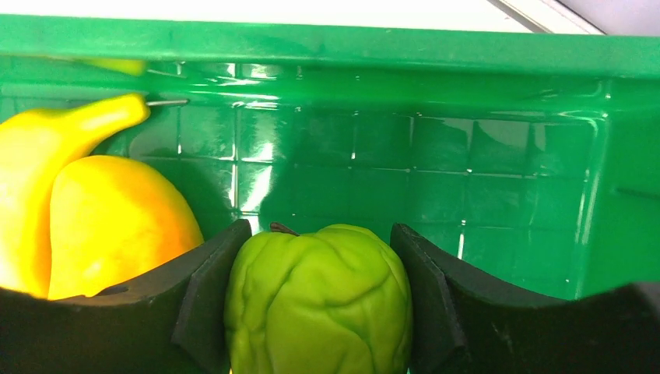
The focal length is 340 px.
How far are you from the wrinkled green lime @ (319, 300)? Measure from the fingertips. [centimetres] Roughly 6.3 centimetres.
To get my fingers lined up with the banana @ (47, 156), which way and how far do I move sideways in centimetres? 11.2 centimetres to the left.
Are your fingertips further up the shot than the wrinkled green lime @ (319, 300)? Yes.
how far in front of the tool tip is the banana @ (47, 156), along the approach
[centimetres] Roughly 1.6 centimetres.
